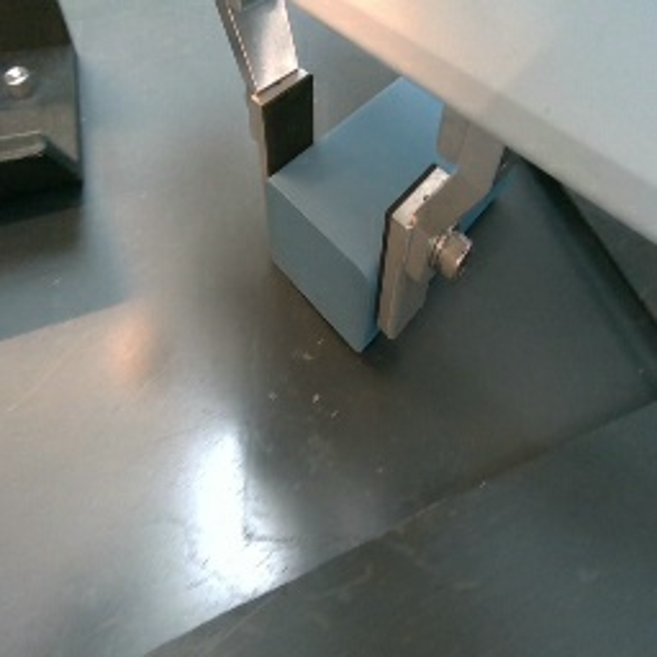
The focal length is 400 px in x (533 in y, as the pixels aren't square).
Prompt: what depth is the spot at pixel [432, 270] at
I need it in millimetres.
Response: 115 millimetres

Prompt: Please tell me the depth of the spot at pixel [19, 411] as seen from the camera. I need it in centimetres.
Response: 13 centimetres

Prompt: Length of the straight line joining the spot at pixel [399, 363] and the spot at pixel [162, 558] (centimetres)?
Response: 9 centimetres

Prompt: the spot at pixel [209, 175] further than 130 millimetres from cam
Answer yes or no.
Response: yes

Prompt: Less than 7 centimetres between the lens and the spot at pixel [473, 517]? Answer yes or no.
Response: no

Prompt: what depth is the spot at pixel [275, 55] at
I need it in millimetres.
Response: 130 millimetres

